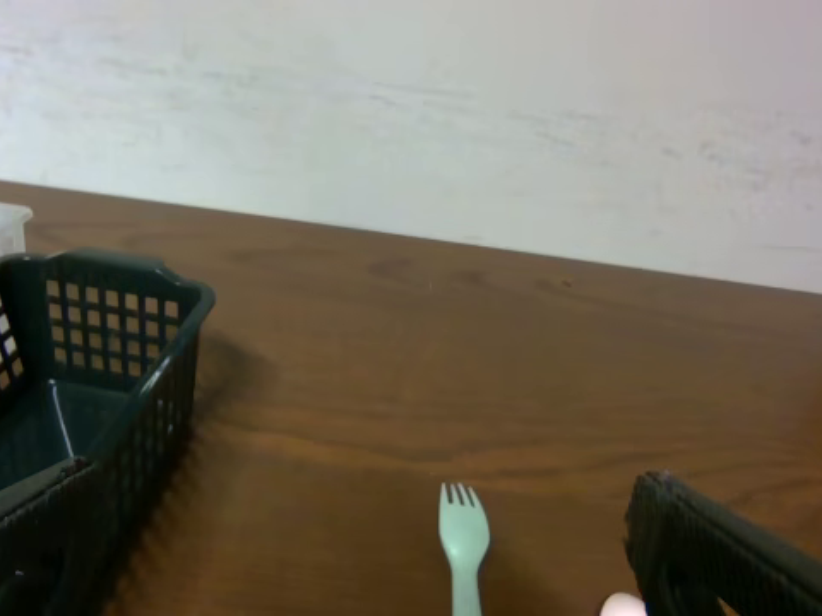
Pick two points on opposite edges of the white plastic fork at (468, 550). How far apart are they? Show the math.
Real span ~ 2.1 cm
Edge pixels: (444, 550), (487, 550)
Span in pixels = 487 - 444 = 43 px
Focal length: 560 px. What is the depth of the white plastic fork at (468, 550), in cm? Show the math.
Depth = focal length * real span / span in pixels = 560 * 2.1 / 43 = 27.3 cm
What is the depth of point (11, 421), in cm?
31.7
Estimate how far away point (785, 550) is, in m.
0.067
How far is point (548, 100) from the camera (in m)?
0.532
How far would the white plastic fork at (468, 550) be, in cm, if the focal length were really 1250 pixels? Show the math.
Depth = focal length * real span / span in pixels = 1250 * 2.1 / 43 = 61.0 cm
